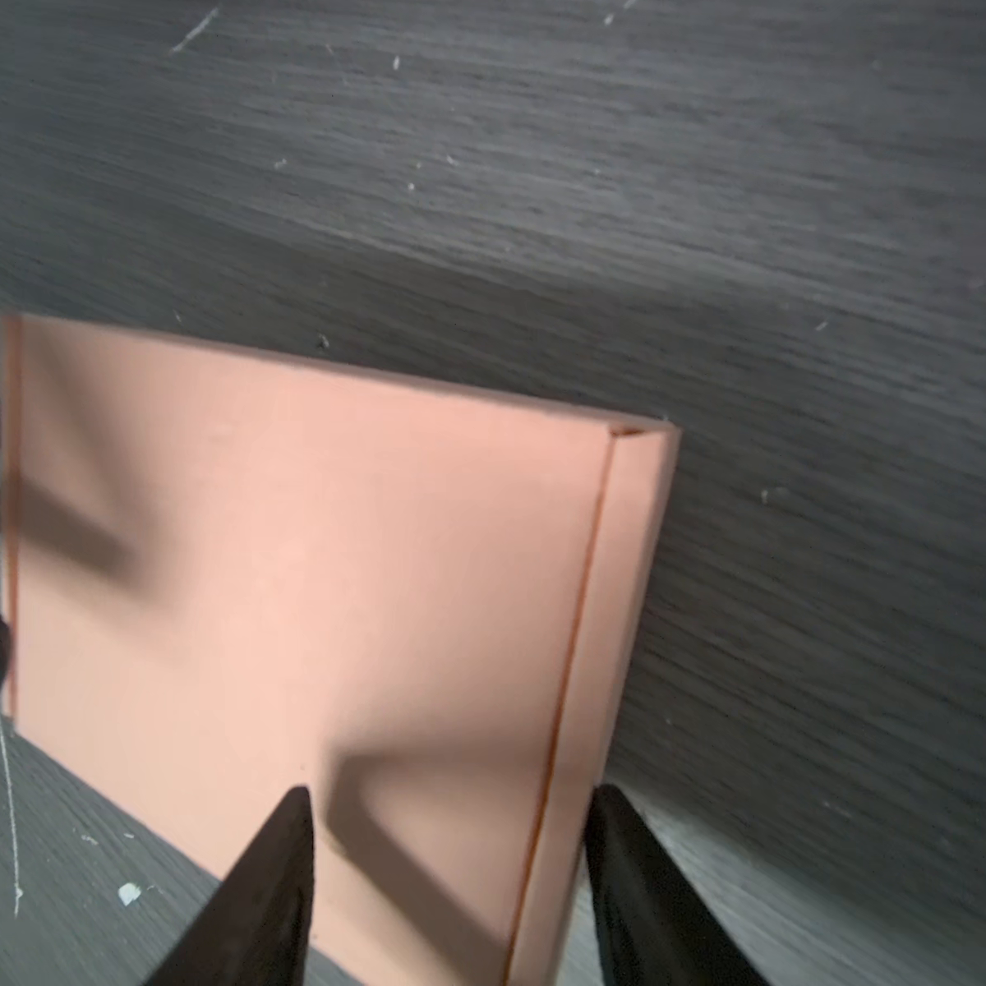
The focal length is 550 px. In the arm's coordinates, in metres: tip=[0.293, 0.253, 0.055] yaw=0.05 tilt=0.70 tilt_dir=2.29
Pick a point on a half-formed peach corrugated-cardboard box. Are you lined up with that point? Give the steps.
Half-formed peach corrugated-cardboard box: pixel (326, 563)
Going straight down, the gripper lands at: (446, 813)
Offset right in the image ≈ -0.018 m
Offset up in the image ≈ 0.040 m
Image right, in the arm's axes = (cos(yaw), sin(yaw)) = (cos(0.05), sin(0.05)) = (0.999, 0.050)
Image up, in the arm's axes = (-sin(yaw), cos(yaw)) = (-0.050, 0.999)
Move = offset right · image right + offset up · image up = -0.018 · (0.999, 0.050) + 0.040 · (-0.050, 0.999) = (-0.020, 0.039) m
Target = tip + move = (0.293, 0.253) + (-0.020, 0.039) = (0.273, 0.292) m
Length of the move = √((-0.020)² + 0.039²) = 0.044 m
Lined up (within 0.02 m)? 0.044 ≥ 0.02, so no
